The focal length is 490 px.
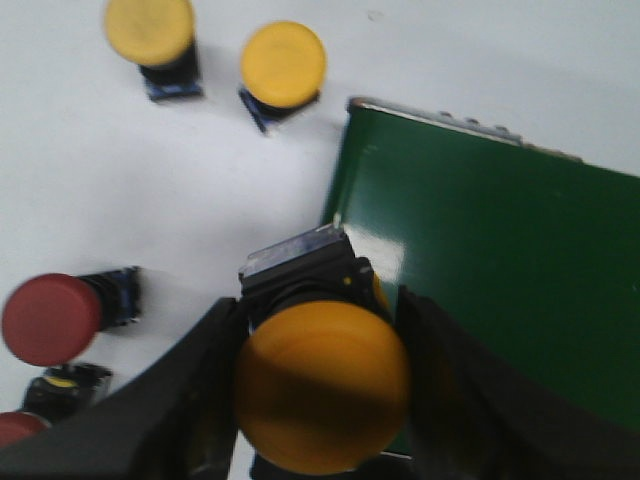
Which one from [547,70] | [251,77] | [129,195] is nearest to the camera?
[251,77]

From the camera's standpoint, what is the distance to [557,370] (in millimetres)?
229

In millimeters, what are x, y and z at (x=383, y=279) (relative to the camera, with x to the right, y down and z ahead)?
(28, 28, 221)

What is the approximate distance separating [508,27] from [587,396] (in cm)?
21.4

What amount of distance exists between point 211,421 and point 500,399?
0.05 meters

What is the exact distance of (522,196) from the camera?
22.8cm

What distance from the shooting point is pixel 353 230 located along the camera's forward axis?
0.22 metres

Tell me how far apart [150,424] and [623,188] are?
0.784ft

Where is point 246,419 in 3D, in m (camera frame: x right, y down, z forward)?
(-0.015, 0.042, 0.102)

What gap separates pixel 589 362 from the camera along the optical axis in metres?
0.23

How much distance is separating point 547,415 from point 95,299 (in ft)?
0.61

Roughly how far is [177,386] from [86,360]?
0.753ft

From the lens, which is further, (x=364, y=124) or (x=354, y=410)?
(x=364, y=124)

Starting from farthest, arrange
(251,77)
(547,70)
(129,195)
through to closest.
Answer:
1. (547,70)
2. (129,195)
3. (251,77)

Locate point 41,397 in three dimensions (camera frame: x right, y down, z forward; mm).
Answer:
(-131, 84, 231)

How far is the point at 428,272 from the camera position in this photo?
22.3 cm

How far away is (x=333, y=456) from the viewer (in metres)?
0.10

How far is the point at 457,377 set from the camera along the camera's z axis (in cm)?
8.5

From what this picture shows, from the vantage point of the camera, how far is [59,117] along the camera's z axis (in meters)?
0.28

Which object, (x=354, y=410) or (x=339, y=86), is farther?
(x=339, y=86)

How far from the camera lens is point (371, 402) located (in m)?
0.10

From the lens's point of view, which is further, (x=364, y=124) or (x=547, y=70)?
(x=547, y=70)

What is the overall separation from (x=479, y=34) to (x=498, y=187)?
124 mm
